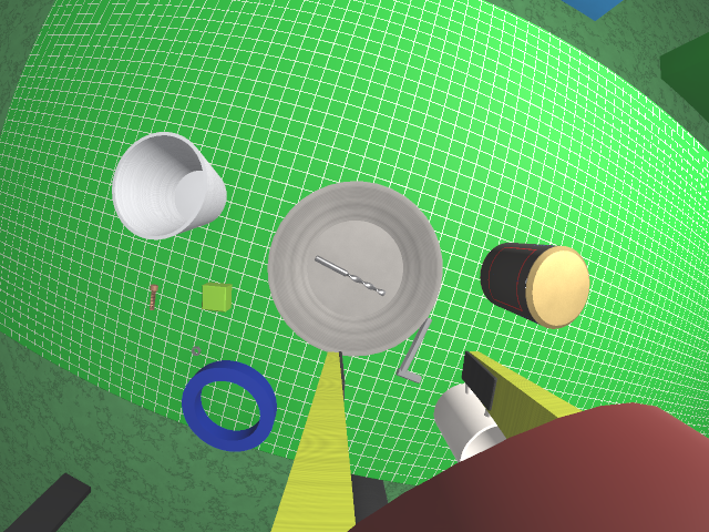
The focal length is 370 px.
camera range to the hex key at (412, 353) = 38.9 centimetres.
the mug at (465, 422) depth value = 33.0 centimetres.
camera range to the cup at (166, 187) = 34.0 centimetres.
farther one between the point at (409, 313) and the can at (536, 282) = The point at (409, 313).
distance camera to the plate at (369, 252) = 38.0 centimetres.
nearest pick (the block at (216, 297), the point at (620, 242)) = The block at (216, 297).
the point at (253, 314) distance to camera = 38.0 centimetres.
